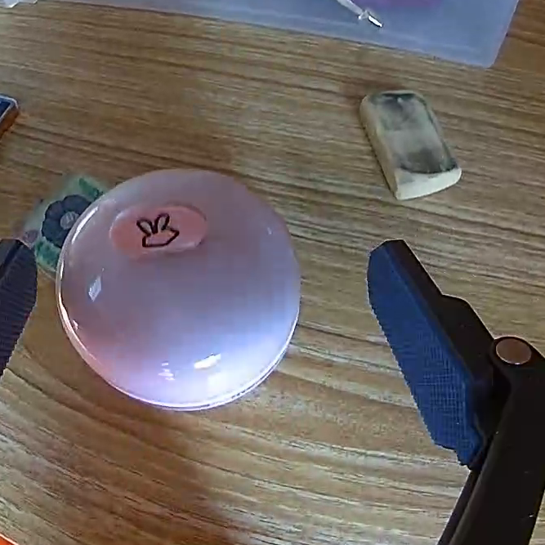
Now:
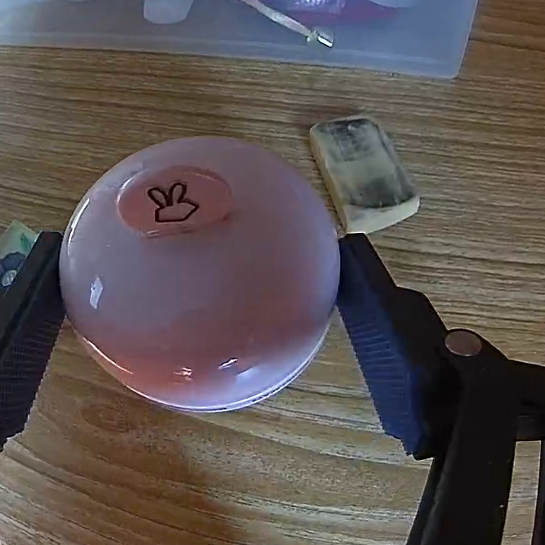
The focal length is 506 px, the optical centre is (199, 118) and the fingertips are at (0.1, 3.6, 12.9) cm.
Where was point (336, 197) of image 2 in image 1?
[386, 162]
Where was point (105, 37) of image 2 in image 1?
out of view
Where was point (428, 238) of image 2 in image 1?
[465, 206]
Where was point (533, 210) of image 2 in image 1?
out of view
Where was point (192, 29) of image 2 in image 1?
out of view
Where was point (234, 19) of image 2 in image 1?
out of view
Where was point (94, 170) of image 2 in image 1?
[150, 126]
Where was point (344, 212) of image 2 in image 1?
[394, 175]
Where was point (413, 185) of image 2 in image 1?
[455, 158]
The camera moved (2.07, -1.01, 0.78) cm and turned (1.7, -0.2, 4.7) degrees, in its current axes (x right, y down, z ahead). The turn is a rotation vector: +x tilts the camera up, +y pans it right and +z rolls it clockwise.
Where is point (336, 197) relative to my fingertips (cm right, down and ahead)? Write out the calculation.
Match in image 1: (386, 162)
Lens distortion: too large to triangulate
Estimated depth ≈ 14.8 cm
Right of the camera = (x − centre x) × depth ÷ focal length = (336 − 199) × 14.8 ÷ 506 = 4.0 cm
Down from the camera = (y − centre y) × depth ÷ focal length = (197 − 118) × 14.8 ÷ 506 = 2.3 cm
From the fingertips = (right, down, depth) − fingertips = (4.0, 2.3, 14.8) − (0.1, 3.6, 12.9) = (3.9, -1.3, 1.9) cm
Between the fingers? no
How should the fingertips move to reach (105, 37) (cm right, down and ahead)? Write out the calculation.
Match in image 1: out of view, so can't triangulate
Estimated depth ≈ 22.3 cm
Right of the camera = (x − centre x) × depth ÷ focal length = (105 − 199) × 22.3 ÷ 506 = -4.1 cm
Down from the camera = (y − centre y) × depth ÷ focal length = (37 − 118) × 22.3 ÷ 506 = -3.6 cm
From the fingertips = (right, down, depth) − fingertips = (-4.1, -3.6, 22.3) − (0.1, 3.6, 12.9) = (-4.2, -7.2, 9.4) cm
Between the fingers? no
